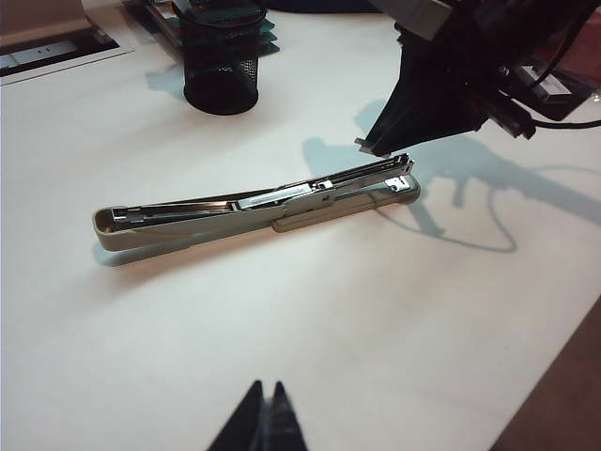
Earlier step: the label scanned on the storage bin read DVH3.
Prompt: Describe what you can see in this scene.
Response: A long tan stapler lies on a white table, with its metal parts showing. A black mesh cup stands behind it, and a dark robotic gripper with a cable reaches in from the upper right, casting a shadow on the table. The dark tip of another gripper shows at the bottom edge.

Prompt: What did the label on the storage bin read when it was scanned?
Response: The storage bin's label read DVH3.

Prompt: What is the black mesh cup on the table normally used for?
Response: Holding pens and pencils

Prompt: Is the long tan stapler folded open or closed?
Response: Folded open

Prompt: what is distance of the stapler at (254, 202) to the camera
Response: roughly 35.6 centimeters

